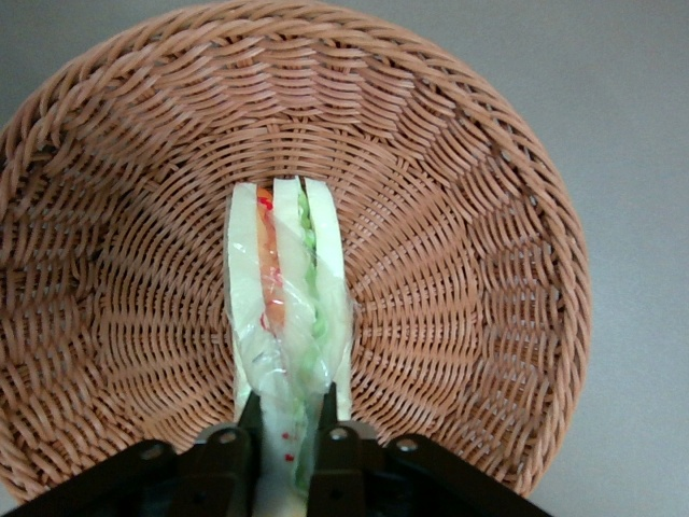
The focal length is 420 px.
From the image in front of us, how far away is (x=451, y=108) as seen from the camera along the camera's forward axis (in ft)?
0.60

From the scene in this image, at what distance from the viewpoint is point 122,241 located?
0.22 metres

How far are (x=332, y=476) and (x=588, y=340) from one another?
158 mm

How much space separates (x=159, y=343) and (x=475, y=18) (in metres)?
0.25

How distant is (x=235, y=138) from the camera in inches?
8.49

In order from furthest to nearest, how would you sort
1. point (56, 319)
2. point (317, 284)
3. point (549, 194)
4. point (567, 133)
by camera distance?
point (567, 133) → point (56, 319) → point (549, 194) → point (317, 284)

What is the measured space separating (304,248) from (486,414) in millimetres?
142

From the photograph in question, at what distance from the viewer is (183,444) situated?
0.24 meters

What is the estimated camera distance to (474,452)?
227mm

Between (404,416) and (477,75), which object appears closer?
(477,75)

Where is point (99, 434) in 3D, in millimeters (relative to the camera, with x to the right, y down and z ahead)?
(-134, 92, 225)

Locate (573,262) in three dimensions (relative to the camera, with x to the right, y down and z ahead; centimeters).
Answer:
(10.4, -0.1, 19.1)

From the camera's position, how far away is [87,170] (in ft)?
0.65

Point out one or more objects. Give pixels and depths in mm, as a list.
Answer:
- sandwich (285, 312): 157 mm

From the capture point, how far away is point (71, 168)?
0.19 m

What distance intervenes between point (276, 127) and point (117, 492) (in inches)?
6.82

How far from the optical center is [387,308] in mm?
231

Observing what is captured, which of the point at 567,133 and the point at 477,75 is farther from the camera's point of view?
the point at 567,133
